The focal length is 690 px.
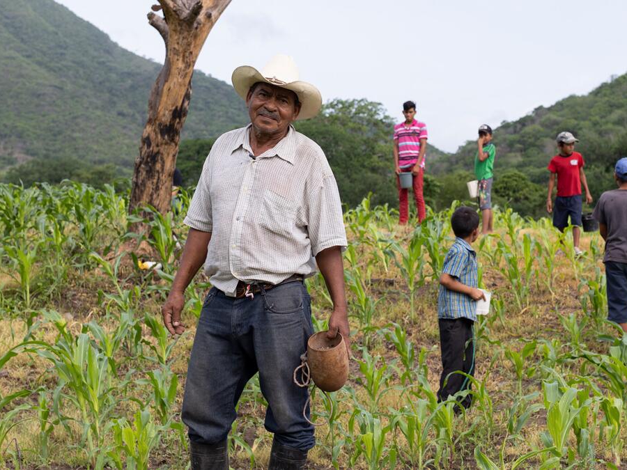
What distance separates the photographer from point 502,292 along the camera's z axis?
632 centimetres

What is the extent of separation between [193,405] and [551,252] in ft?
15.0

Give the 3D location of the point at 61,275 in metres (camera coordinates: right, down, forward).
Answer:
(-2.16, 0.35, 6.05)

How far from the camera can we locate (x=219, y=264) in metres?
2.56

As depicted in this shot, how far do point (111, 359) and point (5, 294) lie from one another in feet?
8.66

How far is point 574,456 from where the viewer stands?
3.22 m

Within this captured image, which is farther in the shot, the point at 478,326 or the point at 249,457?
the point at 478,326

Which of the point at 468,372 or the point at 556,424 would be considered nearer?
the point at 556,424

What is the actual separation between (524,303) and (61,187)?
6072 millimetres

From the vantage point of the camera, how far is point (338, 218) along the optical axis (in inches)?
101

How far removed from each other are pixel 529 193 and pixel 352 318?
116ft

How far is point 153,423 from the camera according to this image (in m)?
3.86

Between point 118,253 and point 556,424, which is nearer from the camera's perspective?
point 556,424

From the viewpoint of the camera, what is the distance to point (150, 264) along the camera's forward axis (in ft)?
20.0

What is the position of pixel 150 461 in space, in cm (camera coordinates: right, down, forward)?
(-83, 116, 358)

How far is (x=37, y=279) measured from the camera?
19.8 ft

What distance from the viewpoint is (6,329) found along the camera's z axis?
5.35m

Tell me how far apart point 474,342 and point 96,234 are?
424 cm

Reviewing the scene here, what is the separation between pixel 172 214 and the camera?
625 centimetres

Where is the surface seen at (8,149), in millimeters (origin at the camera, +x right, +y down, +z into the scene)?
(-31839, -8967, 73873)

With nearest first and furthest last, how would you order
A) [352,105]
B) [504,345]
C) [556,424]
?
[556,424]
[504,345]
[352,105]

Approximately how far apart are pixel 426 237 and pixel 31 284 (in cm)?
339

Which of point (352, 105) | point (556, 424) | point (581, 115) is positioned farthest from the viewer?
point (581, 115)
